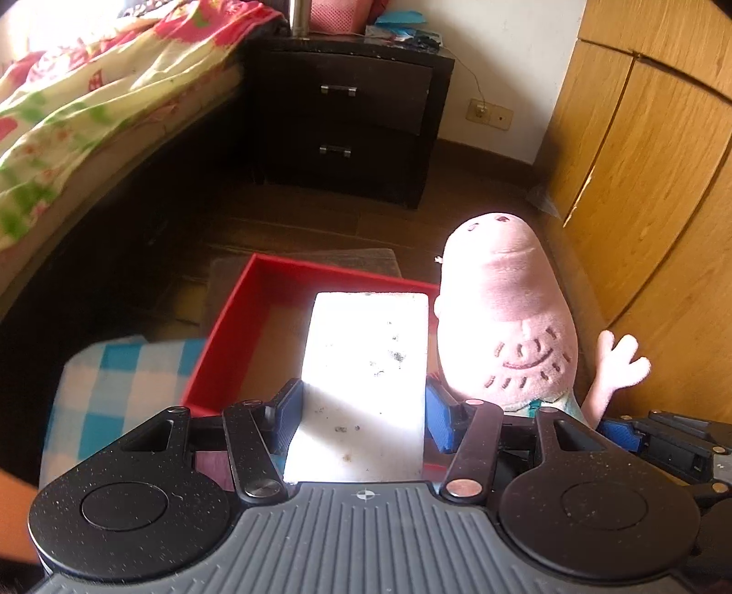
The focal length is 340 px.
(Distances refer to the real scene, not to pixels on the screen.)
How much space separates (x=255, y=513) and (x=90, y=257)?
22.64 inches

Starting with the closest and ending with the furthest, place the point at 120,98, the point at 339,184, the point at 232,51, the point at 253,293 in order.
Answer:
the point at 253,293 < the point at 120,98 < the point at 232,51 < the point at 339,184

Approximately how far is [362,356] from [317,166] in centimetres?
91.7

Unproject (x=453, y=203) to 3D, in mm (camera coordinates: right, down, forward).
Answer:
(289, -351, 1063)

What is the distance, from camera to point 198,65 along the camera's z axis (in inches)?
20.62

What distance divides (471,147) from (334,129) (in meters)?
0.610

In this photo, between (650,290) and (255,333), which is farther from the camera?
(650,290)

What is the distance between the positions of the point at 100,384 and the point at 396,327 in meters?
0.346

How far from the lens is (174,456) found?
0.067 meters

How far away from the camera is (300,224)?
0.908 meters

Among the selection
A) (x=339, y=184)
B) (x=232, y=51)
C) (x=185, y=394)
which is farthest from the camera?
(x=339, y=184)

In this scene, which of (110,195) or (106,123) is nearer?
(106,123)

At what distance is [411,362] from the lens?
0.141 metres

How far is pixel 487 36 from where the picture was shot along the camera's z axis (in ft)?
2.704

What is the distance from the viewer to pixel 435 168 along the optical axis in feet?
3.890

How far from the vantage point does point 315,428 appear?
0.130 meters

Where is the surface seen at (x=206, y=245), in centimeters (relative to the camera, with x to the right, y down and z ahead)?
(-41.7, -17.0, 82.0)

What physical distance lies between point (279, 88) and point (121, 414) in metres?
0.841

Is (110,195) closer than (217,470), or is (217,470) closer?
(217,470)

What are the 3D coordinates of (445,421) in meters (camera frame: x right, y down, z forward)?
(0.025, 0.034, 0.100)

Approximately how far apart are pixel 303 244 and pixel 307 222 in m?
0.089

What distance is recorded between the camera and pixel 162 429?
0.261 ft

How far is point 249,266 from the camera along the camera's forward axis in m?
0.336
